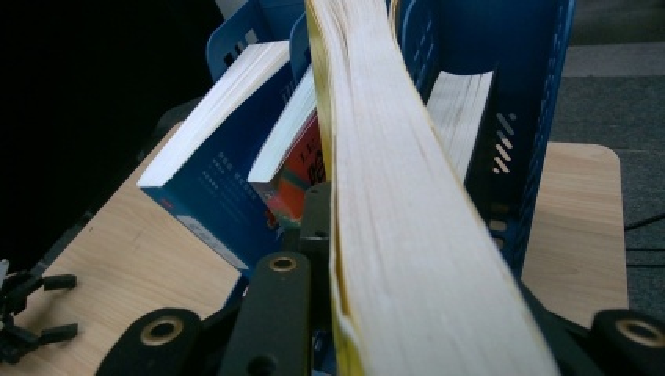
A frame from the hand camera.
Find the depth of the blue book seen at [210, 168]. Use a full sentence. From the lens, the blue book seen at [210, 168] is about 9.6 inches away.
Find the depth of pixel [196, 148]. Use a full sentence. From the lens, pixel [196, 148] is about 9.2 inches away.
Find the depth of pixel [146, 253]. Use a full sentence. From the lens, pixel [146, 253] is about 21.3 inches away.
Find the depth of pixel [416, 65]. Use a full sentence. From the lens, pixel [416, 65] is about 9.0 inches away.
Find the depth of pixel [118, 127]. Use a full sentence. From the lens, pixel [118, 127] is about 63.4 inches away.
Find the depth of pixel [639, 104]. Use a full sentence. From the lens, pixel [639, 104] is about 45.7 inches away.
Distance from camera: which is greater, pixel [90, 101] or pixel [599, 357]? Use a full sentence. Of the pair pixel [90, 101] and pixel [599, 357], the one farther out is pixel [90, 101].
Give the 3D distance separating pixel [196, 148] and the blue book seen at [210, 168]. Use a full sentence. The distance of pixel [196, 148] from the blue book seen at [210, 168] is about 0.7 inches.
